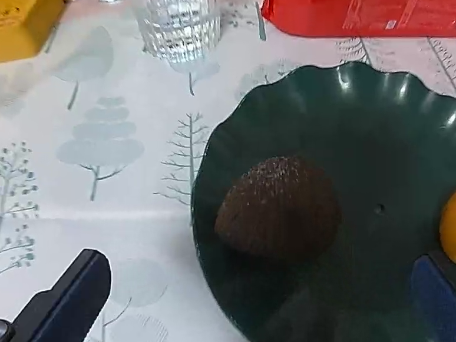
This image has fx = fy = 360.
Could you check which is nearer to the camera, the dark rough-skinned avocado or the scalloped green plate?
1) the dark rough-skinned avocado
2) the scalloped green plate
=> 1)
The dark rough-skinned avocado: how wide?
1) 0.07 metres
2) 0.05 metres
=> 1)
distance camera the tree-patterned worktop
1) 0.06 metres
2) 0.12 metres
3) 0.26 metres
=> 3)
